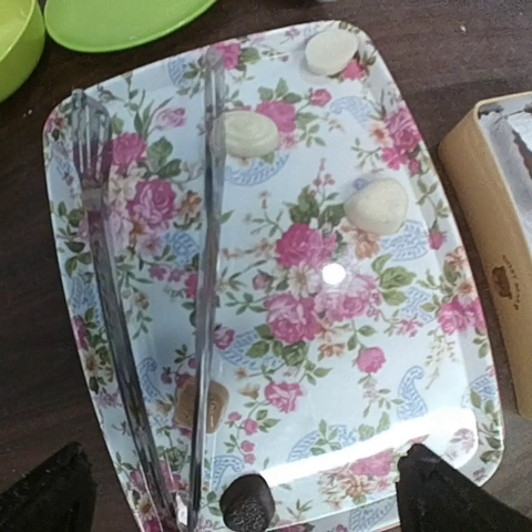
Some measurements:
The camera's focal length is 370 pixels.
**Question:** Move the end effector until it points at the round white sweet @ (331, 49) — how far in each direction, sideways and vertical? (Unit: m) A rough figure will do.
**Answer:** 0.05 metres right; 0.13 metres up.

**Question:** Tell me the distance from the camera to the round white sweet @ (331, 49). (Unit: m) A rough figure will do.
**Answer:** 0.19 metres.

